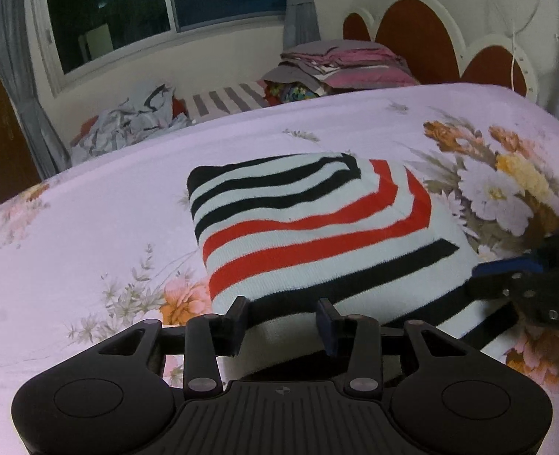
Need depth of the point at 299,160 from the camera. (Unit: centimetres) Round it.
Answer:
29 centimetres, roughly.
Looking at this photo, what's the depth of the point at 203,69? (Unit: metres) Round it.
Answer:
1.54 metres or so.
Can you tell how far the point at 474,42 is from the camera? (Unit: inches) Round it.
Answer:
About 29 inches from the camera.
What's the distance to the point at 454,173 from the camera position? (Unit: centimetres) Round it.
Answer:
It's about 32 centimetres away.
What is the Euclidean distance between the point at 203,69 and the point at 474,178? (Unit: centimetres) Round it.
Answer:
Best guess: 174 centimetres.
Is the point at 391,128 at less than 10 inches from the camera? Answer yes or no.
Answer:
no
